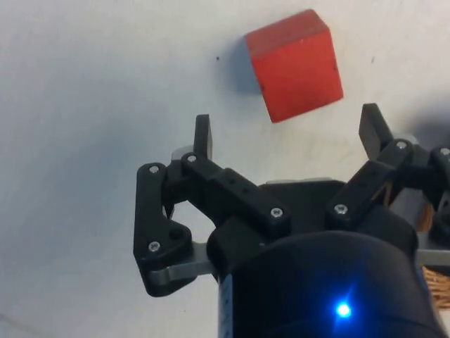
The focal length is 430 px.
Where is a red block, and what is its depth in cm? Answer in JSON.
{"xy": [295, 63], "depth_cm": 26.8}
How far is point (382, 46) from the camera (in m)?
0.316
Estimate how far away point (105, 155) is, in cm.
35.7
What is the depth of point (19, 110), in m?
0.333
